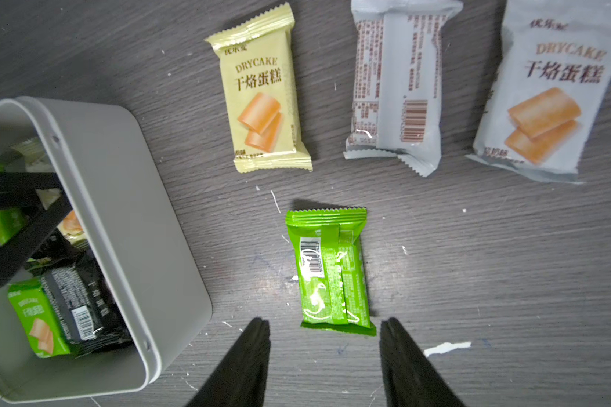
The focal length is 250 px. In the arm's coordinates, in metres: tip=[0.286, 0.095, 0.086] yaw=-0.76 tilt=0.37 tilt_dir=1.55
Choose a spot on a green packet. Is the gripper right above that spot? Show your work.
Green packet: at (323, 231)
Going straight down, the gripper lands at: (360, 251)
Offset right in the picture ≈ -0.025 m
Offset up in the picture ≈ 0.011 m
Picture right, in the arm's axes = (cos(yaw), sin(yaw)) = (cos(-0.76), sin(-0.76)) = (0.725, -0.689)
Picture up, in the arm's axes = (-sin(yaw), cos(yaw)) = (0.689, 0.725)
Move = offset right × picture right + offset up × picture up = -0.025 × (0.725, -0.689) + 0.011 × (0.689, 0.725) = (-0.011, 0.025) m
New position = tip + move = (0.286, 0.095) + (-0.011, 0.025) = (0.275, 0.120) m
Length of the move = √((-0.011)² + 0.025²) = 0.027 m
Lined up (within 0.02 m)? 0.027 ≥ 0.02, so no
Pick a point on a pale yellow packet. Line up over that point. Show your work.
Pale yellow packet: at (252, 48)
Going straight down, the gripper lands at: (360, 251)
Offset right in the picture ≈ -0.066 m
Offset up in the picture ≈ 0.115 m
Picture right, in the arm's axes = (cos(yaw), sin(yaw)) = (cos(-0.76), sin(-0.76)) = (0.725, -0.689)
Picture up, in the arm's axes = (-sin(yaw), cos(yaw)) = (0.689, 0.725)
Move = offset right × picture right + offset up × picture up = -0.066 × (0.725, -0.689) + 0.115 × (0.689, 0.725) = (0.031, 0.129) m
New position = tip + move = (0.286, 0.095) + (0.031, 0.129) = (0.317, 0.224) m
Length of the move = √(0.031² + 0.129²) = 0.133 m
Already lined up (within 0.02 m)? 0.133 ≥ 0.02, so no
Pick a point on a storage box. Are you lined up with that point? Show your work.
Storage box: at (90, 135)
Going straight down, the gripper lands at: (360, 251)
Offset right in the picture ≈ -0.169 m
Offset up in the picture ≈ 0.068 m
Picture right, in the arm's axes = (cos(yaw), sin(yaw)) = (cos(-0.76), sin(-0.76)) = (0.725, -0.689)
Picture up, in the arm's axes = (-sin(yaw), cos(yaw)) = (0.689, 0.725)
Move = offset right × picture right + offset up × picture up = -0.169 × (0.725, -0.689) + 0.068 × (0.689, 0.725) = (-0.076, 0.166) m
New position = tip + move = (0.286, 0.095) + (-0.076, 0.166) = (0.210, 0.261) m
Length of the move = √((-0.076)² + 0.166²) = 0.183 m
Lined up (within 0.02 m)? 0.183 ≥ 0.02, so no
